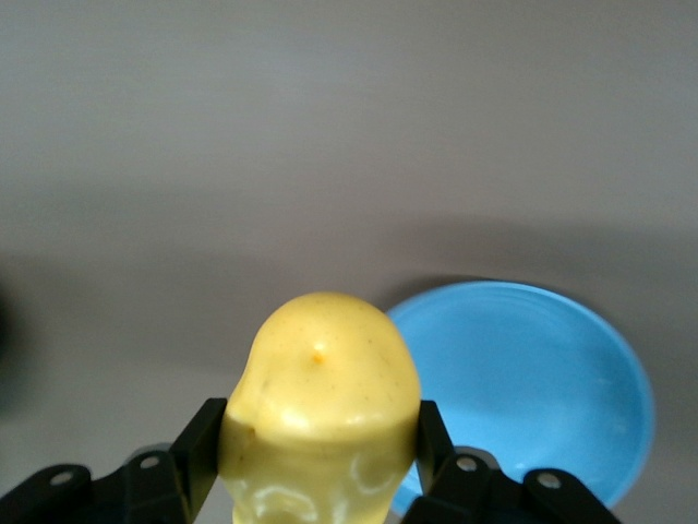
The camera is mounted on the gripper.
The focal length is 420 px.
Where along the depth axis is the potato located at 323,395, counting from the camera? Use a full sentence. From the lens, the potato located at 323,395 is about 13.0 cm away.
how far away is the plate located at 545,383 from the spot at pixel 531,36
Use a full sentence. Taking depth into account, the spot at pixel 531,36 and the plate located at 545,383 are 21.6 cm apart.
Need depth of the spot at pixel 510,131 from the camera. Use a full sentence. From the lens, the spot at pixel 510,131 is about 25.5 cm away.
